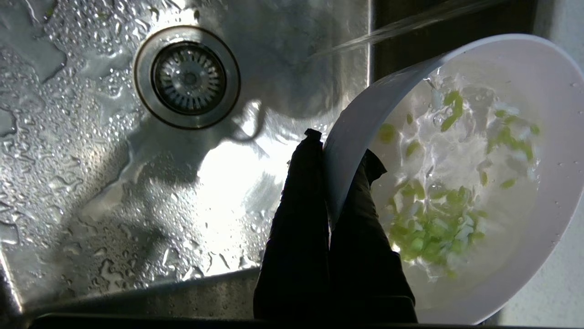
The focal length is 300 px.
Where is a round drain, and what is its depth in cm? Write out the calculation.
Pixel: (185, 65)
Endpoints: (134, 77), (239, 77)
Size in pixels = 239 - 134 = 105 px
Real size ≈ 11.7 cm
Depth = focal length × real size / size in pixels = 300 × 11.7 / 105 = 33.4 cm
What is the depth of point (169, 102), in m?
0.35
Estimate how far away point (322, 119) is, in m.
0.41
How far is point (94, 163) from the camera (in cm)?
34.7
